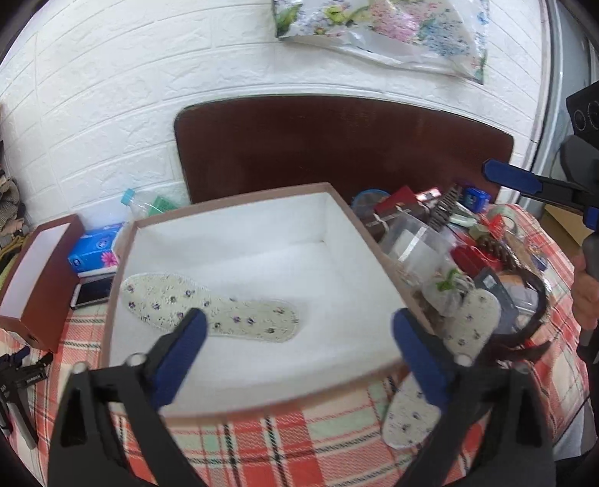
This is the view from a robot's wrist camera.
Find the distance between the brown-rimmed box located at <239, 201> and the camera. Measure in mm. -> 317
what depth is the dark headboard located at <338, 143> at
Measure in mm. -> 384
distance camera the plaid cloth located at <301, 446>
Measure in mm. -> 182
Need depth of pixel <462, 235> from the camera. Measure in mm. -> 346
